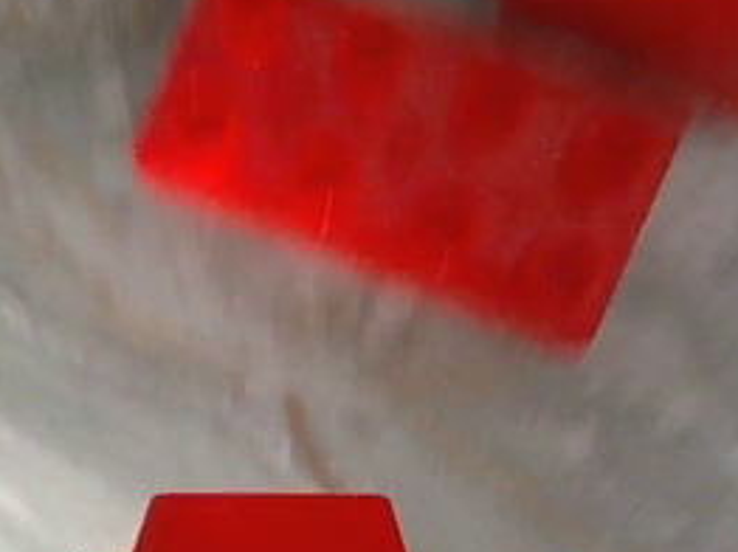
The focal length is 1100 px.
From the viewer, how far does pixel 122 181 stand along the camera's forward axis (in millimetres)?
161

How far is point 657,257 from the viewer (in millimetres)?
165

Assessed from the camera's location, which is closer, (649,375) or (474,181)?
(474,181)

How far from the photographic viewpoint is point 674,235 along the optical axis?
0.165 meters

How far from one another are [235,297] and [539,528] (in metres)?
0.056

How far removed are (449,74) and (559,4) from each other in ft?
0.061

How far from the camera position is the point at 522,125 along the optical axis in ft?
0.470

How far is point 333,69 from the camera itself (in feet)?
0.465

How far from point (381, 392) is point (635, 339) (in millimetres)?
37

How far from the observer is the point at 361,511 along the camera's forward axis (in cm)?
8.2

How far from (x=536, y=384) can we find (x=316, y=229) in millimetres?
44

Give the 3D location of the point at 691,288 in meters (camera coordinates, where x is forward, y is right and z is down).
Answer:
(0.165, 0.045, 0.002)

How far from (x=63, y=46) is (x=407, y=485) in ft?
0.266

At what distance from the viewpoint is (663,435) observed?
16.4 centimetres

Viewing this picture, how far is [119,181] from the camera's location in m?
0.161

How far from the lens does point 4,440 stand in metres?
0.157

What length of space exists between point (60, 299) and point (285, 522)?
0.090 metres

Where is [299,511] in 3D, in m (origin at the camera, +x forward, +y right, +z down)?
(0.082, -0.005, 0.018)

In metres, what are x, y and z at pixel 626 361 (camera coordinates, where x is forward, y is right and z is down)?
(0.164, 0.037, 0.013)
